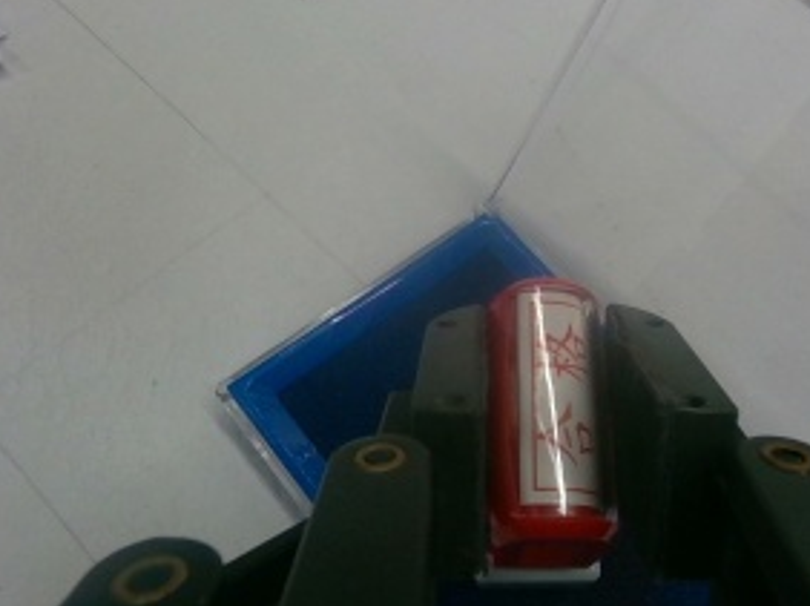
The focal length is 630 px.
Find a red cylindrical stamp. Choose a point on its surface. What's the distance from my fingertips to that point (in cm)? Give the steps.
Where the fingertips would meet: at (539, 360), depth ≈ 11.2 cm
Red cylindrical stamp: at (552, 524), depth ≈ 8.5 cm
Ahead = object depth - fingertip depth = 8.5 - 11.2 = -2.7 cm
Right of the fingertips ≈ 0.0 cm
Down from the fingertips ≈ 2.1 cm
Distance = √(ahead² + right² + down²) = √((-2.7)² + 0.0² + 2.1²) = 3.4 cm
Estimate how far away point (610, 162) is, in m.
0.206
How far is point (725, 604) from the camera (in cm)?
7.4
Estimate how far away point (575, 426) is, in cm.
9.1
